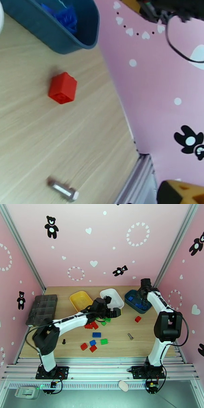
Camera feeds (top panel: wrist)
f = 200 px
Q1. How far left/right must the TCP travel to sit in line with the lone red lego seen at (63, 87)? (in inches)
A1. About 0.7 inches to the left.

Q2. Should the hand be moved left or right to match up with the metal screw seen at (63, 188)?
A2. left

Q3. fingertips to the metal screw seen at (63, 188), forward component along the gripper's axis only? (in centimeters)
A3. Looks like 12.6 centimeters.

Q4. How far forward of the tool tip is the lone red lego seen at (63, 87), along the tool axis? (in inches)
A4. Still 8.8 inches.

